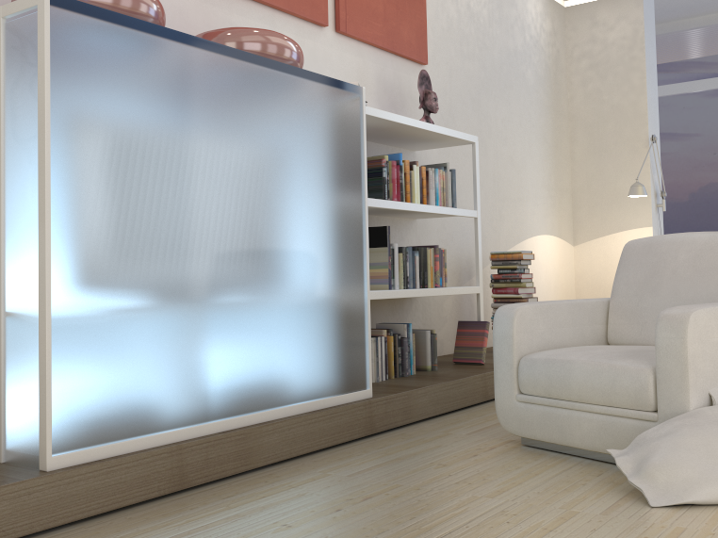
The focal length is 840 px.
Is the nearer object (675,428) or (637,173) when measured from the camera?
(675,428)

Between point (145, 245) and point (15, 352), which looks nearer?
point (15, 352)

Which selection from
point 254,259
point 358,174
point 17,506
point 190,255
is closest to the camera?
point 17,506

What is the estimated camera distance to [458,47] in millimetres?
5996

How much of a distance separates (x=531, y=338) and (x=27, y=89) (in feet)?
7.12

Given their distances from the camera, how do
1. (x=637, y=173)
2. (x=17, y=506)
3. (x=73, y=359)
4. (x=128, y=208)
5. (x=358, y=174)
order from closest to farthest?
1. (x=17, y=506)
2. (x=73, y=359)
3. (x=128, y=208)
4. (x=358, y=174)
5. (x=637, y=173)

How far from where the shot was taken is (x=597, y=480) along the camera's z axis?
9.41 ft

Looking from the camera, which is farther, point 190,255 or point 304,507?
point 190,255

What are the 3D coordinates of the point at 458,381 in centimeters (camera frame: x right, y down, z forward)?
(51, 58, 435)

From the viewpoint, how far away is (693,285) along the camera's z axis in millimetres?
3440

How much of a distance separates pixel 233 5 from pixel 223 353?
193 centimetres

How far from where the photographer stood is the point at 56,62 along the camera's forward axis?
2417 mm

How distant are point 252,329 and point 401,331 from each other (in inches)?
62.2

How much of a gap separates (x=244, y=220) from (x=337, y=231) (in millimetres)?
587

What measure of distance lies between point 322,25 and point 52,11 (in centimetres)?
239

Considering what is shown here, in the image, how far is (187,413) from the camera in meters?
2.82

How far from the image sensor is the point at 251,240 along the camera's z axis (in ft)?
10.2

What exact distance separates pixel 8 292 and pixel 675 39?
373 inches

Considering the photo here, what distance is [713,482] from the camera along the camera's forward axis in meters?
2.54

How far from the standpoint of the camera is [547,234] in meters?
7.26

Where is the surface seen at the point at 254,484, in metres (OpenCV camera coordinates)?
(-0.36, 0.73, 2.87)

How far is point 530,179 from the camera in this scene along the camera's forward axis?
7.00 m

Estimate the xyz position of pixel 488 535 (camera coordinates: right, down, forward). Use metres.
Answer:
(0.35, 0.71, 2.28)
